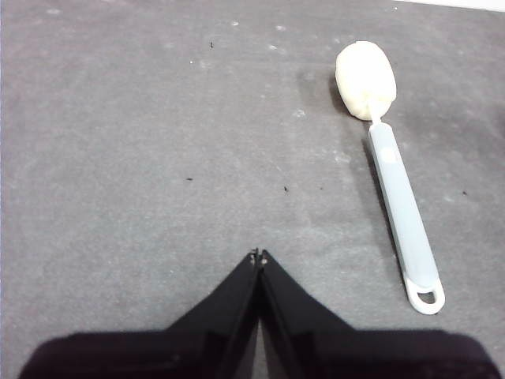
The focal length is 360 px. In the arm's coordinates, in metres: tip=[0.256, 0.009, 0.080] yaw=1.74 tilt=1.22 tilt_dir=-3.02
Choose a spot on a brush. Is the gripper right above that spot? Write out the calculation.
Brush: pixel (399, 197)
Spot straight below the gripper: (242, 350)
Offset right in the picture ≈ 0.103 m
Offset up in the picture ≈ 0.099 m
Picture right, in the arm's axes = (cos(yaw), sin(yaw)) = (cos(1.74), sin(1.74)) = (-0.168, 0.986)
Picture up, in the arm's axes = (-sin(yaw), cos(yaw)) = (-0.986, -0.168)
Move = offset right * picture right + offset up * picture up = 0.103 * (-0.168, 0.986) + 0.099 * (-0.986, -0.168) = (-0.115, 0.085) m
Target = tip + move = (0.256, 0.009) + (-0.115, 0.085) = (0.141, 0.094) m
Distance to move = sqrt((-0.115)^2 + 0.085^2) = 0.143 m
Lined up (within 0.02 m)? 0.143 >= 0.02, so no
